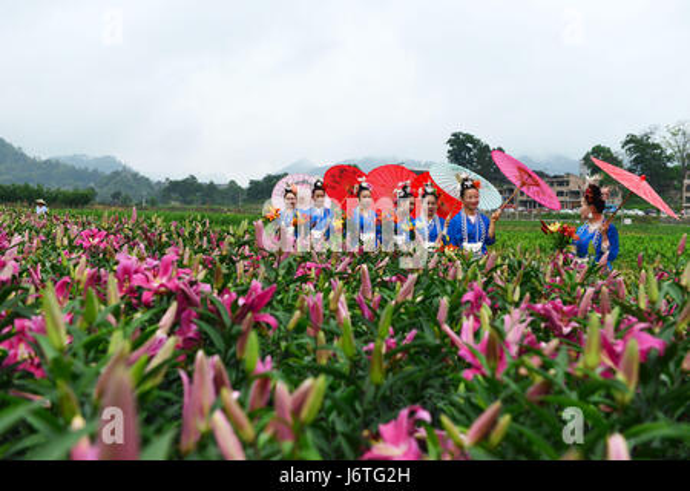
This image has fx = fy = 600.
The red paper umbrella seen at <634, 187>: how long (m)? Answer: 0.82 meters
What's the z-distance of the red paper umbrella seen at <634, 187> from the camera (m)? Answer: 4.60 meters
